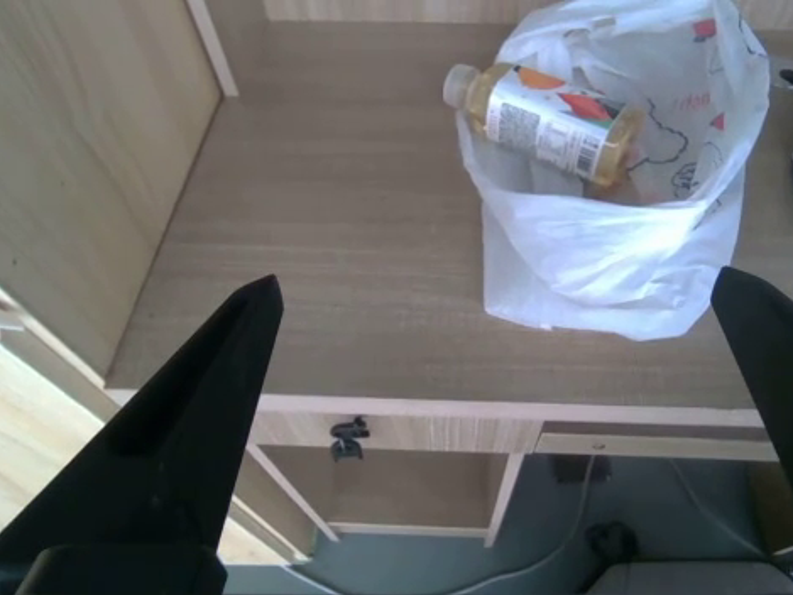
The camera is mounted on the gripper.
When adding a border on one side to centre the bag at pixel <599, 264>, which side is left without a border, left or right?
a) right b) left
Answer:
b)
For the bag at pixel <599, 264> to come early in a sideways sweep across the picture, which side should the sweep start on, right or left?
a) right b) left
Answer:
a)
